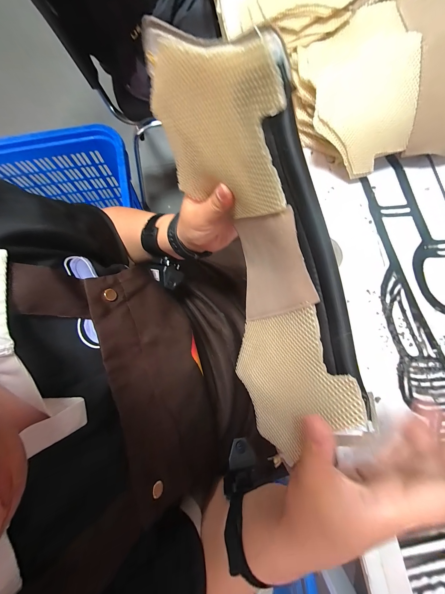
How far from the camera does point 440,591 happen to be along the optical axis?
24.9cm

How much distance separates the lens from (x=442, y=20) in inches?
10.78

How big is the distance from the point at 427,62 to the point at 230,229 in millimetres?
310

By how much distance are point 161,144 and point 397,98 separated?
1425 millimetres

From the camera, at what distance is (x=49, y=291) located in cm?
20.1

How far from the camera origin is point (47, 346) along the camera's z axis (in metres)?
0.20

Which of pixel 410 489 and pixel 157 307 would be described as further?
pixel 157 307

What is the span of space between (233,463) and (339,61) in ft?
1.57

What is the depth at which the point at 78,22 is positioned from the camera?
578 mm

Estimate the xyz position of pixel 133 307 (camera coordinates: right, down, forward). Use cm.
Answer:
(-9.8, 1.2, 25.6)

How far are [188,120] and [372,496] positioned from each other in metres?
0.29

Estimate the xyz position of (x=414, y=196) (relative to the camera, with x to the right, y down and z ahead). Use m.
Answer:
(0.283, -0.149, 0.343)

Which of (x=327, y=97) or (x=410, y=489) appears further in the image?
(x=327, y=97)

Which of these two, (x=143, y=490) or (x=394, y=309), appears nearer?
(x=143, y=490)

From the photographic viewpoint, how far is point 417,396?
287 millimetres

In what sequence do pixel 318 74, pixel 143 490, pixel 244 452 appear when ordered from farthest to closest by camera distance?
pixel 318 74
pixel 244 452
pixel 143 490

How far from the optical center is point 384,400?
0.28m

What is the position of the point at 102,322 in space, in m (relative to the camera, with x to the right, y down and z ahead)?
(-0.116, 0.024, 0.224)

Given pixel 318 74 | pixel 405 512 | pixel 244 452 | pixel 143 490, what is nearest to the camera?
pixel 405 512

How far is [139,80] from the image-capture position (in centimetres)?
69.8

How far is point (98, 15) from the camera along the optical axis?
56.5 cm

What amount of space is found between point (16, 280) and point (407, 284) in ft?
1.43

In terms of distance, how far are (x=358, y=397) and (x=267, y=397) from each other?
0.349 ft
